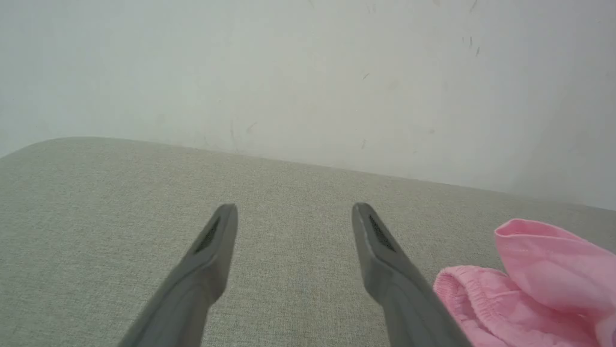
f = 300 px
1. which one is more distant the surface at (380, 39) or the surface at (282, 238)
the surface at (380, 39)
2. What is the range offset of the surface at (525, 163) behind the surface at (71, 32)? No need to be exact. Don't use digits.
one hundred one millimetres
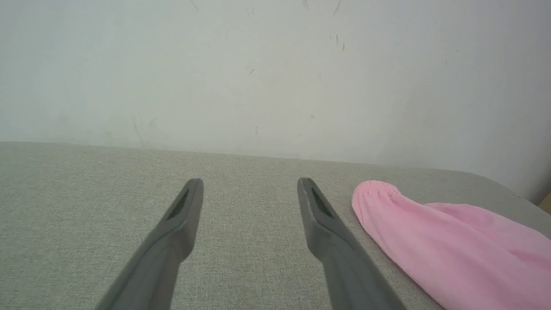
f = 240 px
3. which one is more distant the surface at (337, 80) or the surface at (107, 185)
the surface at (337, 80)
4. What is the range offset of the surface at (292, 17) behind the surface at (83, 186)? No need to be exact. Don't use digits.
one hundred eighty-one millimetres
